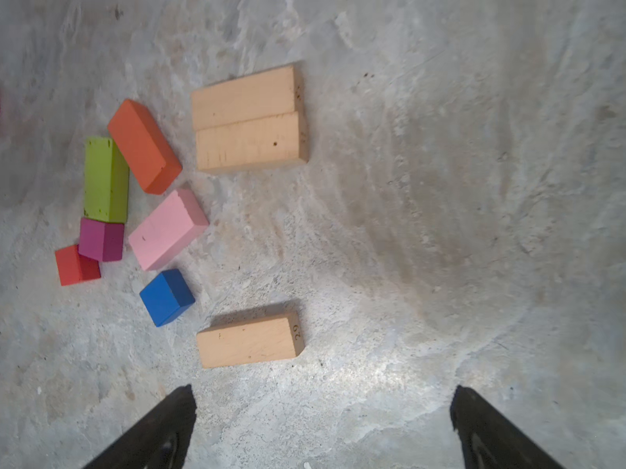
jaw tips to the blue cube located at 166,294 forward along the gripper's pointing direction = 99 mm
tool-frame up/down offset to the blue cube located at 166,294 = down: 24 mm
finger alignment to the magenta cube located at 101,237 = left: 173 mm / up: 4 mm
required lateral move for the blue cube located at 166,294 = left
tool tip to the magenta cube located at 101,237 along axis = 133 mm
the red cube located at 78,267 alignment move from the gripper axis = left: 203 mm / down: 22 mm
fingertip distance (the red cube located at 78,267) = 245 mm
